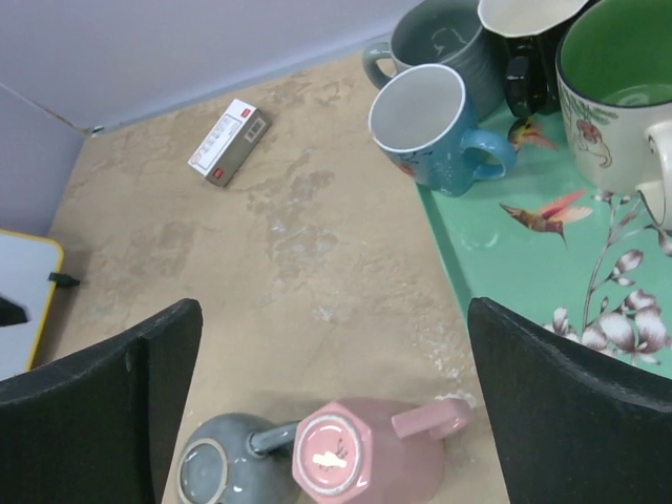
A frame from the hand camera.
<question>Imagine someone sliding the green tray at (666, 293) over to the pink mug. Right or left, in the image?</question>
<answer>left</answer>
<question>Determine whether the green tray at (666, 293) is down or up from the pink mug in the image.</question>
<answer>up</answer>
